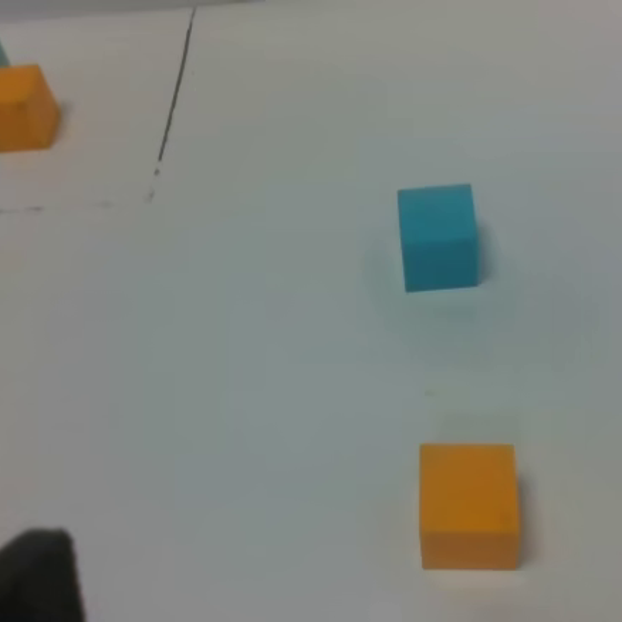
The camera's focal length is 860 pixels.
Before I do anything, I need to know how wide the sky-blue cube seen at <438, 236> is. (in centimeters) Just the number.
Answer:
4.0
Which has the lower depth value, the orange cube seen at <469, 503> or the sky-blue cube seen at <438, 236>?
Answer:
orange cube
